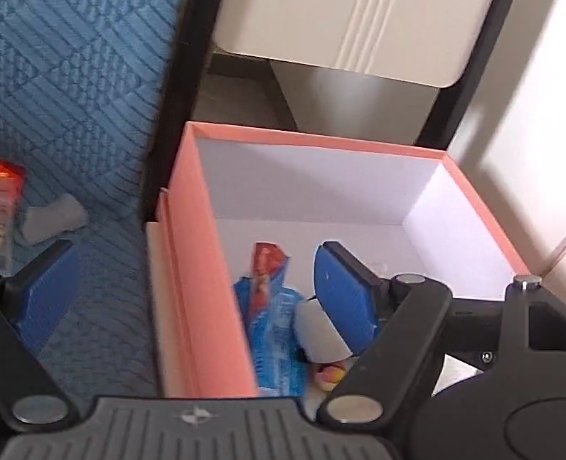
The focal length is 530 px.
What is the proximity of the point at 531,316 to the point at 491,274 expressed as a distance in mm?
477

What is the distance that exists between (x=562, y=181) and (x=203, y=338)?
469 millimetres

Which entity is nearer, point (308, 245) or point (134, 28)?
point (134, 28)

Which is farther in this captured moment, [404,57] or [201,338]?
[404,57]

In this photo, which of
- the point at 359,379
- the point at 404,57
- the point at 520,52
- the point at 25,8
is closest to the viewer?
the point at 359,379

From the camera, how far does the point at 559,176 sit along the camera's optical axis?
597 mm

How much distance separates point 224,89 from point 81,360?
112.3cm

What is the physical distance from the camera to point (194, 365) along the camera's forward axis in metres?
0.40

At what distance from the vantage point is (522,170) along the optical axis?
652 mm

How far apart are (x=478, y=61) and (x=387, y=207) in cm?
20.2

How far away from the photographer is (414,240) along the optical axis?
650mm

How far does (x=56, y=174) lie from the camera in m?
0.49

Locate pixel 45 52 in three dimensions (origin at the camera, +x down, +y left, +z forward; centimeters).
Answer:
(-14.8, 20.1, 40.4)

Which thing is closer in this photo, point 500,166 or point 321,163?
point 321,163

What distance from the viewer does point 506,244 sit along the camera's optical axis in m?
0.53

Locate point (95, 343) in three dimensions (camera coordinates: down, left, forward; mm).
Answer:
(98, 150, 417)

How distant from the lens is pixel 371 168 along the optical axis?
0.58 meters

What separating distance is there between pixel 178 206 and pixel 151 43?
0.15 meters

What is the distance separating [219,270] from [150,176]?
7.64 inches

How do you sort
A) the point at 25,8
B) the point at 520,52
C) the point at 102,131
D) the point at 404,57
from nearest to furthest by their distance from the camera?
1. the point at 25,8
2. the point at 102,131
3. the point at 404,57
4. the point at 520,52

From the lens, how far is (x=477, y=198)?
562 millimetres

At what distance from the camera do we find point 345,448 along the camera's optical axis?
61 mm

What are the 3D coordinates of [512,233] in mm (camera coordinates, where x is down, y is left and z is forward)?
(16, -307, 669)
